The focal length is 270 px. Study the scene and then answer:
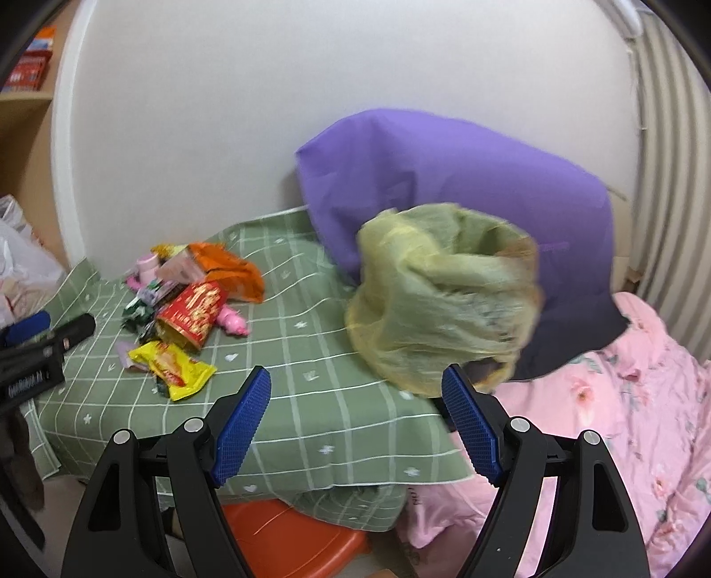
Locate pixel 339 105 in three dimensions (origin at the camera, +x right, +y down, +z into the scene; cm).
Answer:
(-3.1, -37.3, 43.2)

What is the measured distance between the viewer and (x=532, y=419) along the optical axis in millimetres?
364

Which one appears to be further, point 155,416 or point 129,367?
point 129,367

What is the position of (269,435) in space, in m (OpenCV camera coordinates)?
(-0.081, 0.128, 0.227)

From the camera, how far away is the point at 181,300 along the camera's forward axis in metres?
0.28

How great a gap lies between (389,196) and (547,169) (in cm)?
46.1

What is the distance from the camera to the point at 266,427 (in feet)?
0.75

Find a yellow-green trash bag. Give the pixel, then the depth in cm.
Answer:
(445, 294), 23.2 cm

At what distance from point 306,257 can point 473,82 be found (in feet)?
1.90

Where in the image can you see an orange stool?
(289,538)

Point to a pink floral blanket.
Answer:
(622, 423)

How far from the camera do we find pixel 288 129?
0.43 meters

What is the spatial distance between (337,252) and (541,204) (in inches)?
19.45

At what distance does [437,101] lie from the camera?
47.1cm

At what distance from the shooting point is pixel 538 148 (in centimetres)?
59.3

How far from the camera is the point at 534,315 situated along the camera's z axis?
0.24 m

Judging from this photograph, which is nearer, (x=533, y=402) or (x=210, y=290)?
(x=210, y=290)

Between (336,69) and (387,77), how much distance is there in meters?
0.11

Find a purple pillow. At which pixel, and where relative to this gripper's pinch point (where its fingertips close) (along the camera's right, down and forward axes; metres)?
(445, 178), offset (0.155, -0.247, 0.299)

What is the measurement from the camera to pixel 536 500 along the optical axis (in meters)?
0.04

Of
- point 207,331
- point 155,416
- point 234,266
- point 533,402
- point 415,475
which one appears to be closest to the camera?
point 155,416
